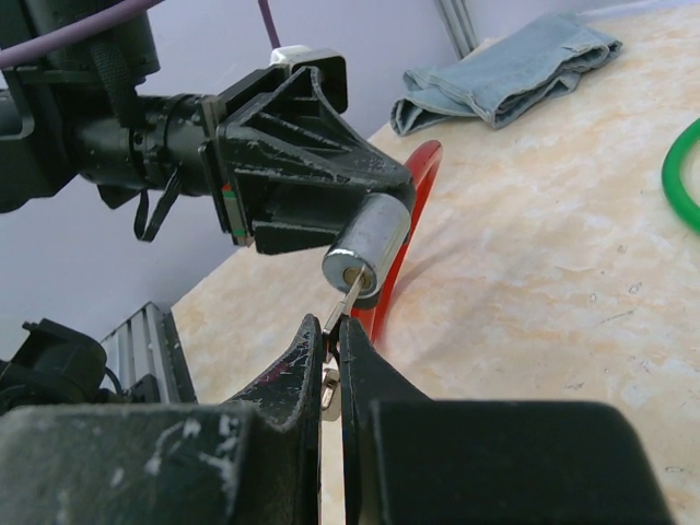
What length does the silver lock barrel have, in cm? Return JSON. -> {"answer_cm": 4.5}
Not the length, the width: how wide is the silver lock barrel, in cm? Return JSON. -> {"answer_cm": 2.3}
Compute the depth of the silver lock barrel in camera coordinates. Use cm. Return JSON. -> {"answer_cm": 16.4}
